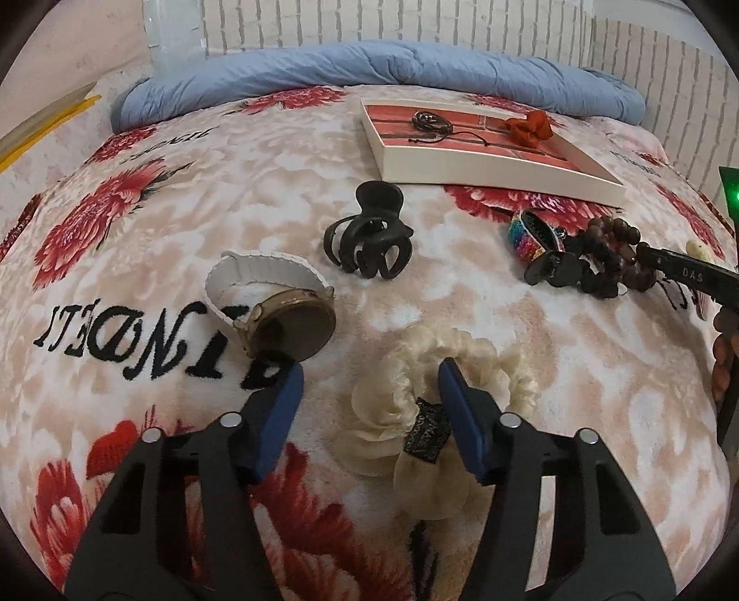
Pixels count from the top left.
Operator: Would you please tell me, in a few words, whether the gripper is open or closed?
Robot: It is open
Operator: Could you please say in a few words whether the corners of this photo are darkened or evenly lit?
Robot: The corners are darkened
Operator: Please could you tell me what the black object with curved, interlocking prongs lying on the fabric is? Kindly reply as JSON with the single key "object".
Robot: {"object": "hair claw clip"}
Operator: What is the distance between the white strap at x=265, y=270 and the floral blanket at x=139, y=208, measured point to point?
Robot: 22 centimeters
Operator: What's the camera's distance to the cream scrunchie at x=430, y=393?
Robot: 11 centimeters
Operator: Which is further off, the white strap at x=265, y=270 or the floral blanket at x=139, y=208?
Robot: The floral blanket
